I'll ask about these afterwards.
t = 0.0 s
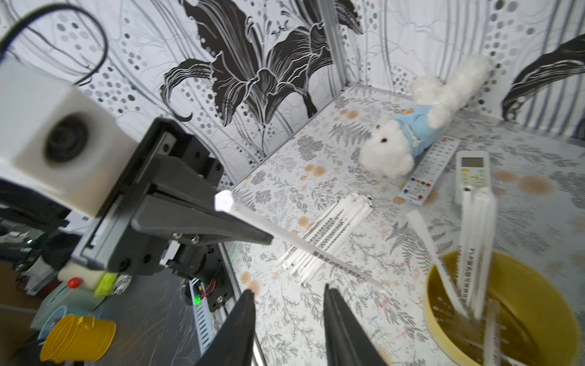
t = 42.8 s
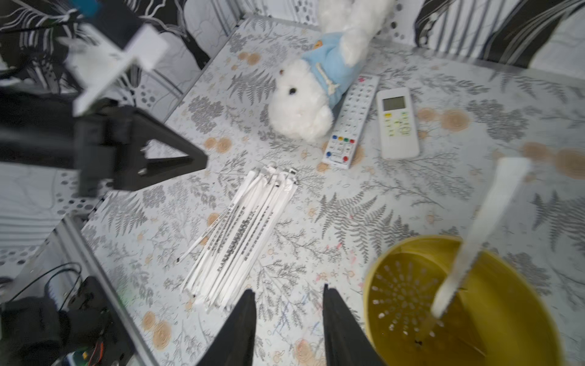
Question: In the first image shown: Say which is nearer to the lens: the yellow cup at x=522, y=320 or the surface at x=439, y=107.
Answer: the yellow cup at x=522, y=320

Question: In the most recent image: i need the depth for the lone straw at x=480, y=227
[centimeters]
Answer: about 13.7 centimeters

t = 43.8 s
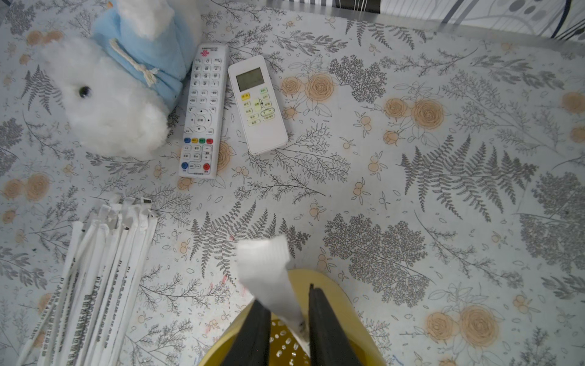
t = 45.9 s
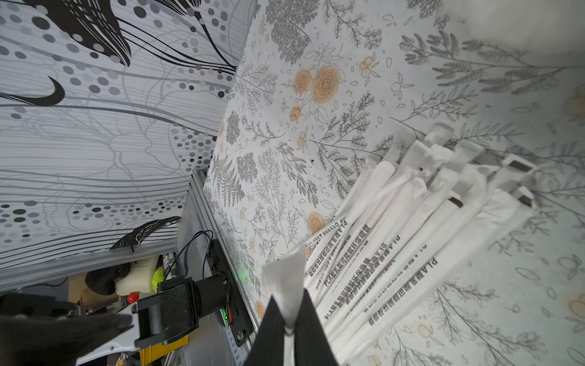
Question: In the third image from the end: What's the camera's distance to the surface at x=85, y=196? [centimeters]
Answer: about 16.4 centimeters

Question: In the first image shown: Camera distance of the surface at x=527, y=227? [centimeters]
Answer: about 35.0 centimeters

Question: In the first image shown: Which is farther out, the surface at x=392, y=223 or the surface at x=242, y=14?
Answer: the surface at x=242, y=14

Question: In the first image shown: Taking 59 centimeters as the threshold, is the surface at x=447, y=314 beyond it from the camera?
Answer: no

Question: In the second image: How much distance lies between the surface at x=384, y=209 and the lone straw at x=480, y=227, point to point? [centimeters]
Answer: about 18.9 centimeters

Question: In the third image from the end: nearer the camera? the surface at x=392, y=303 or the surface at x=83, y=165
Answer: the surface at x=83, y=165

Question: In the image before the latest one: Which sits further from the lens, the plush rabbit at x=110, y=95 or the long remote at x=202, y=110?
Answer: the long remote

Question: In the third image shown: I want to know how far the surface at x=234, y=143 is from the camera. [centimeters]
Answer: about 28.7 centimeters

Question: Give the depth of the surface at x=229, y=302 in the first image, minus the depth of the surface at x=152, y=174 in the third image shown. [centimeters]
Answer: 21.9 centimeters

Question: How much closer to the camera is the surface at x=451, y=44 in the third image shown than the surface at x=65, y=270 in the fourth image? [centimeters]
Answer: 25.7 centimeters

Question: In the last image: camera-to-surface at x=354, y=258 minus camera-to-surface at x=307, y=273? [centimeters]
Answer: about -6.0 centimeters

